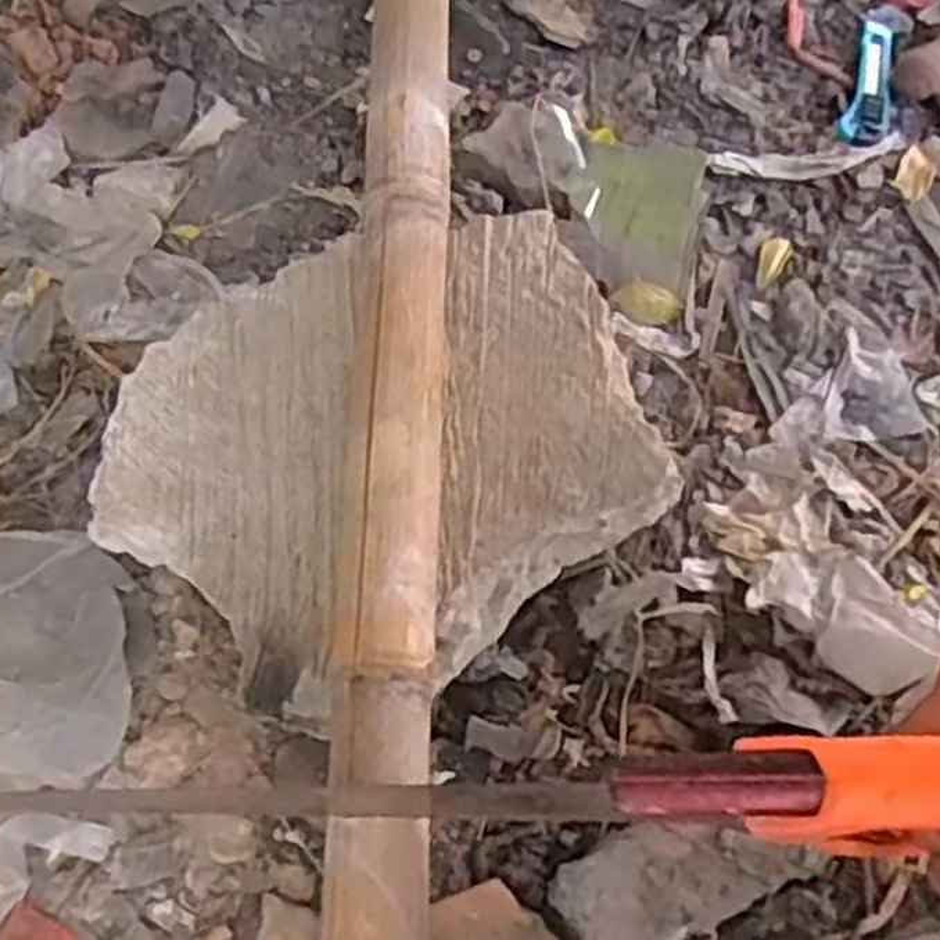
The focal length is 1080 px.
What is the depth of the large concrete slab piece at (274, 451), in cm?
59.6
